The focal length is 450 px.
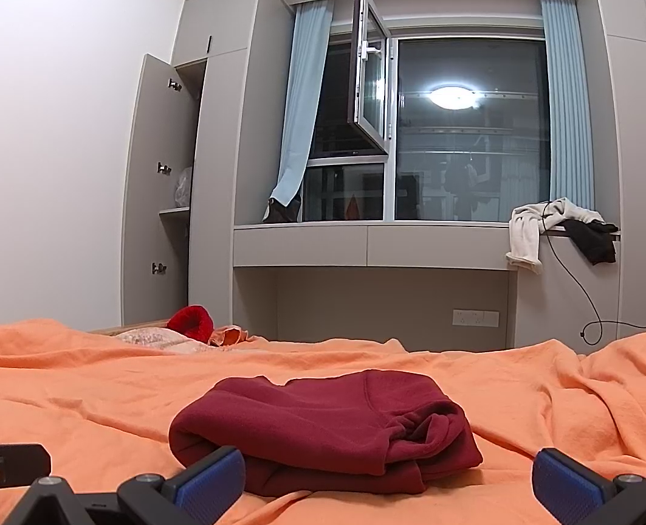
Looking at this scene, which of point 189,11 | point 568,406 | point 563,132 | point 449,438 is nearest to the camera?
point 449,438

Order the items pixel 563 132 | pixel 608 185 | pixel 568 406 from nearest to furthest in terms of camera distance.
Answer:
pixel 568 406, pixel 608 185, pixel 563 132

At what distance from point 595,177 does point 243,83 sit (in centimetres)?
194.5

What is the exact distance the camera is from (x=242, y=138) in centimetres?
238.9

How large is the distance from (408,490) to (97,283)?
219.6 cm

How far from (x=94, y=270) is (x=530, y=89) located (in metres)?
2.796

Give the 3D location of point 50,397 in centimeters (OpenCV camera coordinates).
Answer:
(-37.4, 15.7, 51.4)

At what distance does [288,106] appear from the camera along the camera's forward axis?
275.0 centimetres

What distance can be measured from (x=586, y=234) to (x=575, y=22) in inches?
59.71

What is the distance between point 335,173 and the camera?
2951 millimetres

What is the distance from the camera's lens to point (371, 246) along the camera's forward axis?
2087mm

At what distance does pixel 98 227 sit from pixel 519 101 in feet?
8.539

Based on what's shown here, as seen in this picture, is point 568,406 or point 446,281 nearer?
point 568,406

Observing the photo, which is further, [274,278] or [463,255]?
[274,278]

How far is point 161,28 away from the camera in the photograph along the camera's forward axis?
2430 mm

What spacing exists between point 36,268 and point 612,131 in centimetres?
271.1

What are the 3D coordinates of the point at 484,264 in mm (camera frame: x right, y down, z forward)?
(699, -2, 1906)

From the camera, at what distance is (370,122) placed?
8.256ft

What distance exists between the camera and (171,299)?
264.8 centimetres

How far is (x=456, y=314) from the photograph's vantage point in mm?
2400

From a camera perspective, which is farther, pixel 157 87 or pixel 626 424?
pixel 157 87

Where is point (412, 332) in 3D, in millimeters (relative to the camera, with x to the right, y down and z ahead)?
(498, 385, 2477)

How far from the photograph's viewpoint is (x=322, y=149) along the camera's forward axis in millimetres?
2903
